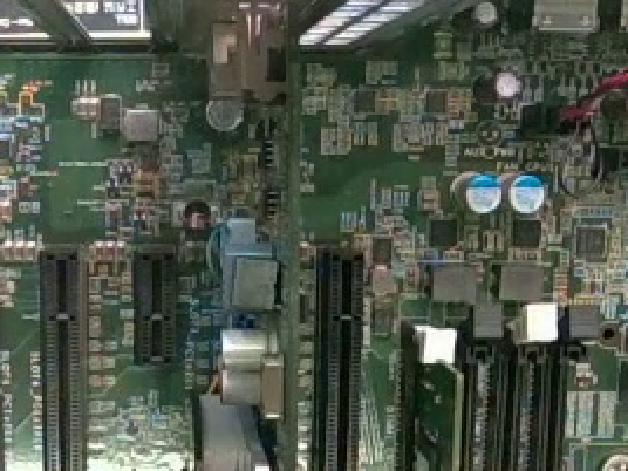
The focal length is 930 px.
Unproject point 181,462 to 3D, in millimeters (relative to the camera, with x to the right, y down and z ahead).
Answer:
(-30, 52, 209)

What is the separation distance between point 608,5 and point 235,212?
8.8cm

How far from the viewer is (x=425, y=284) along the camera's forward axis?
0.213 metres

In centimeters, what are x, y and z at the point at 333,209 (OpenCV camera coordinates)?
(0.4, -0.6, 20.9)

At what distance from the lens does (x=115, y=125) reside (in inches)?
7.87

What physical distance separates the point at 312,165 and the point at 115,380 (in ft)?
0.215

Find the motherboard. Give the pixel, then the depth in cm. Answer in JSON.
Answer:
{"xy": [92, 148], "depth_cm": 20.0}

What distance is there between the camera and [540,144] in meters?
0.214

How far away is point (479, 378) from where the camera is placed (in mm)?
215

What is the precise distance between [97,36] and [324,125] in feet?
0.176

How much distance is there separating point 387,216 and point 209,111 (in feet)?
0.151

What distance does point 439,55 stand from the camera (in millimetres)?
209

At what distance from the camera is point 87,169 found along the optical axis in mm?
200

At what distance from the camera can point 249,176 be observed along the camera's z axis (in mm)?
205

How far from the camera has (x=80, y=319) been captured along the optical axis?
7.96 inches
